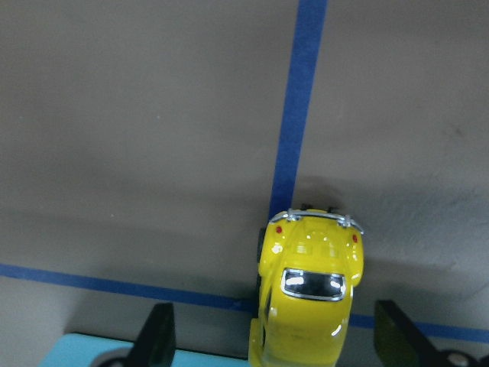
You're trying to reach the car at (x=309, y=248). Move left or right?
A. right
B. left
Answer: A.
